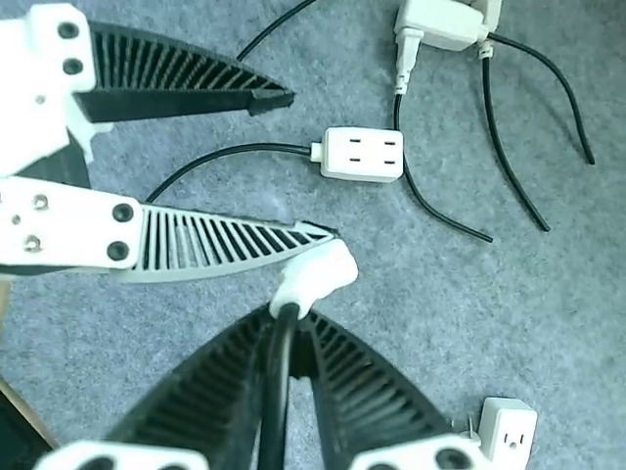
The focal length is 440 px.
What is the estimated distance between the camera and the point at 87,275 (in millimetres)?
262

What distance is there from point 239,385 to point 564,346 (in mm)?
296

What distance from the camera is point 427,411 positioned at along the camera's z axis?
86 mm

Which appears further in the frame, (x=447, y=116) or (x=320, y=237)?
(x=447, y=116)

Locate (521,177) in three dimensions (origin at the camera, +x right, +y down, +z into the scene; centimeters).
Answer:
(13.8, -4.1, 31.0)

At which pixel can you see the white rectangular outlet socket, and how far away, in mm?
[362, 153], 268 mm

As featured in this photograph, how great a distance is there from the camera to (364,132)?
0.269m

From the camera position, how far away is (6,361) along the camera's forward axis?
255 mm

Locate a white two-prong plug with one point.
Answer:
[315,277]

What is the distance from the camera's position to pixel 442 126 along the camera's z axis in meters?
0.299

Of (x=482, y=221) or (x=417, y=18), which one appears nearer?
(x=417, y=18)

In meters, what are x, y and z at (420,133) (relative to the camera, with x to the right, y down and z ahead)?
(0.064, -0.068, 0.296)

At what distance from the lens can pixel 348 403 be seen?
0.089 metres

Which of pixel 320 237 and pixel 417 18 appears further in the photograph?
pixel 417 18

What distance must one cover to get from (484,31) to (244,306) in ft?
0.747

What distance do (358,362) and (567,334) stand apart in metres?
0.275

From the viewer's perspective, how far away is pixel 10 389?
0.255 m

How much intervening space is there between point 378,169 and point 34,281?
0.696 feet

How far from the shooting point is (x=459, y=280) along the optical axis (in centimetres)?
30.2
